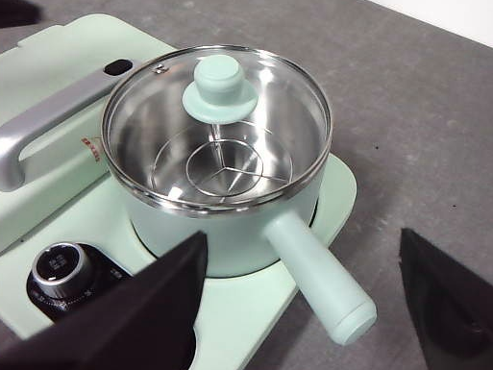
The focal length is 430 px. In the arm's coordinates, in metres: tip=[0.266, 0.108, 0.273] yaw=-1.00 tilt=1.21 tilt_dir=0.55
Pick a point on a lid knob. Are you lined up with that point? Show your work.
Lid knob: pixel (221, 98)
Going straight down, the gripper lands: below the image
Offset right in the image ≈ -0.048 m
Offset up in the image ≈ 0.146 m
Image right, in the arm's axes = (cos(yaw), sin(yaw)) = (cos(-1.00), sin(-1.00)) = (0.540, -0.841)
Image up, in the arm's axes = (-sin(yaw), cos(yaw)) = (0.841, 0.540)
Move = offset right × image right + offset up × image up = -0.048 × (0.540, -0.841) + 0.146 × (0.841, 0.540) = (0.097, 0.119) m
New position = tip + move = (0.266, 0.108) + (0.097, 0.119) = (0.363, 0.227) m
Distance to move = √(0.097² + 0.119²) = 0.154 m
Lined up (within 0.02 m)? 0.154 ≥ 0.02, so no
